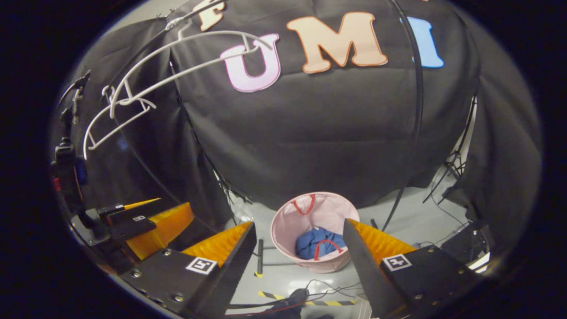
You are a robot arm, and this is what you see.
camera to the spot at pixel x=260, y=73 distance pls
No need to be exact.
62 cm

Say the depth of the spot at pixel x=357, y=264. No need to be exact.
9 cm

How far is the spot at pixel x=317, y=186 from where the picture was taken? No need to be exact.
94 cm

